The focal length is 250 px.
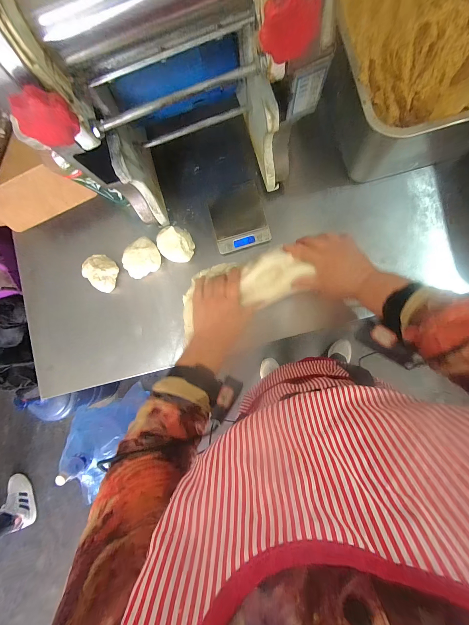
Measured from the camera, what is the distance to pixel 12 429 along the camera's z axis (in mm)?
1375

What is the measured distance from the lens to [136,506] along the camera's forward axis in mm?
232

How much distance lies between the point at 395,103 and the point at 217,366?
502 millimetres

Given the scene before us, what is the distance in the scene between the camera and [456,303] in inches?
11.40

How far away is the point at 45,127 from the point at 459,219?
749 millimetres

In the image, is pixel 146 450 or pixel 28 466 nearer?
pixel 146 450

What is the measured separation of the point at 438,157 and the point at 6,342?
1019mm

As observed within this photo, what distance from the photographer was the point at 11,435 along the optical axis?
137.3cm

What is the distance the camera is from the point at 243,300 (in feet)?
1.369

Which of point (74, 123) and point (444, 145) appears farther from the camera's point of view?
point (444, 145)

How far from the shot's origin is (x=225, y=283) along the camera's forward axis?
0.417 meters

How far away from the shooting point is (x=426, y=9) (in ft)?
1.223

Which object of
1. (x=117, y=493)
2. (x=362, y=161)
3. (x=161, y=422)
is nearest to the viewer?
(x=117, y=493)

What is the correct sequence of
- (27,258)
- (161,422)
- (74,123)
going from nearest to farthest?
(74,123), (161,422), (27,258)

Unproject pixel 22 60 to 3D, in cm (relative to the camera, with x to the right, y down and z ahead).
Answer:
(-16.1, -19.2, 19.1)

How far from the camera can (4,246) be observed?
55.8 cm

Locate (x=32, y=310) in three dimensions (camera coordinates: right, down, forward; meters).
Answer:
(-0.446, -0.004, 0.552)

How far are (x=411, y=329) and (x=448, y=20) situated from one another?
47.4 cm

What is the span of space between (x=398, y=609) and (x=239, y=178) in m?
0.570

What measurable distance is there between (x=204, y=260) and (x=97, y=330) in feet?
0.888

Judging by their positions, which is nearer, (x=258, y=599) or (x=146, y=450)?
(x=258, y=599)

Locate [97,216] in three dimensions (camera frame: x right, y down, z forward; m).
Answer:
(-0.301, -0.212, 0.550)

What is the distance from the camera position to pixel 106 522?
0.225 metres
